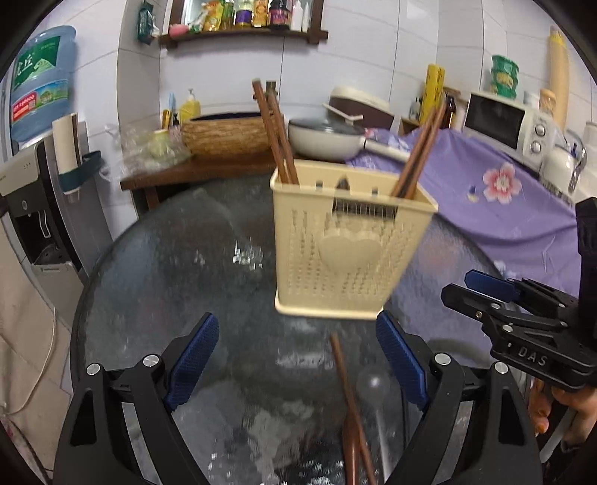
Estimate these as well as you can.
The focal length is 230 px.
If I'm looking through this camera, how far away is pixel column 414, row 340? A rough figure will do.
Approximately 8 centimeters

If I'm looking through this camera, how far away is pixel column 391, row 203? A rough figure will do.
Approximately 17 centimeters

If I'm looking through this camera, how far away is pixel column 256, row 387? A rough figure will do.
Approximately 19 centimeters

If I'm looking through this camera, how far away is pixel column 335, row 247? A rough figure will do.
Approximately 20 centimeters

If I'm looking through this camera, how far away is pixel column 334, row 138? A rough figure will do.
Approximately 67 centimeters

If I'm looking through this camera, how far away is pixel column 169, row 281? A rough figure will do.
Approximately 29 centimeters

